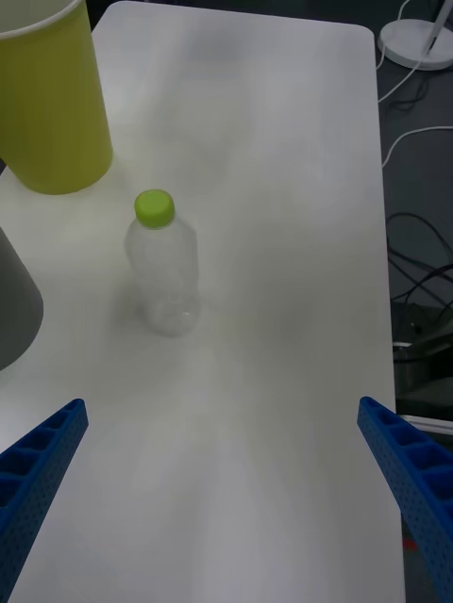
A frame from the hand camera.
camera distance: point (230, 348) less than point (162, 120)? Return JSON. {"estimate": true}
So how far away from us is the bottle located at (164, 265) in this picture? Report lengths in m. Round it. Return JSON. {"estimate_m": 0.32}
Find the depth of point (308, 236). Report lengths in m. Round it. Return JSON. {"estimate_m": 0.53}
Depth to point (393, 265), please. Report lengths in m. Round it. Return JSON. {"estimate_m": 1.42}
Going by depth from the camera, is point (109, 220) the nearer one relative to point (180, 483)? Return JSON. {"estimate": false}
